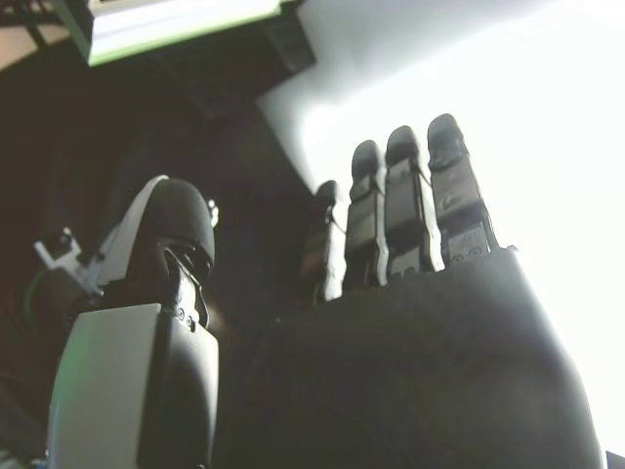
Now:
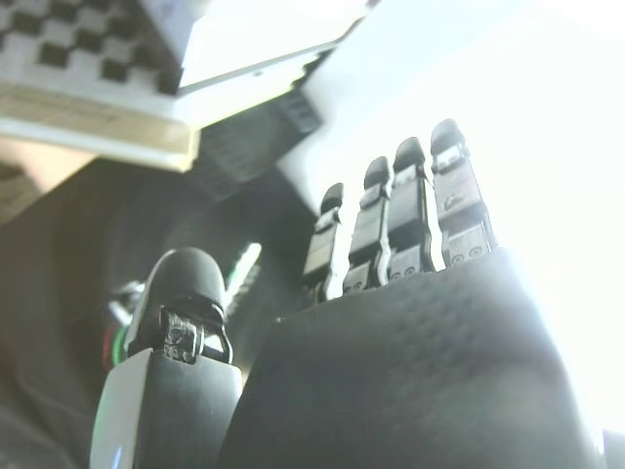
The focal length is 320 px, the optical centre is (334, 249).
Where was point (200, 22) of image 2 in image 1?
out of view
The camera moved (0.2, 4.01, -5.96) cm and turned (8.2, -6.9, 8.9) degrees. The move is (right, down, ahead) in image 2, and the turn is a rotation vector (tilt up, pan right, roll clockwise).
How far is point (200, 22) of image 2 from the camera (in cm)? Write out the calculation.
Same point in image 1: out of view, so can't triangulate
Estimated depth: about 16.1 cm
